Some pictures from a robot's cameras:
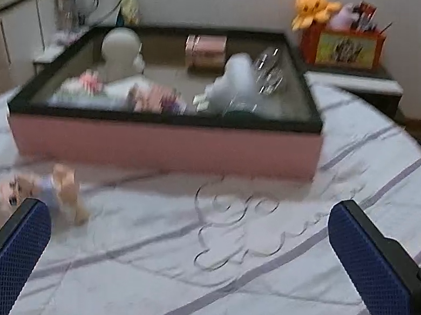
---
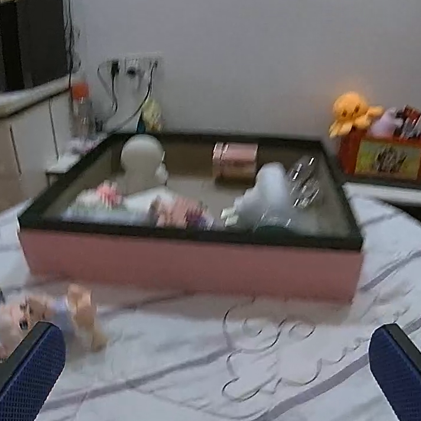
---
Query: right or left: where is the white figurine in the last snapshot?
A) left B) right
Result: A) left
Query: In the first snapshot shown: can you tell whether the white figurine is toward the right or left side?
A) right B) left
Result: B) left
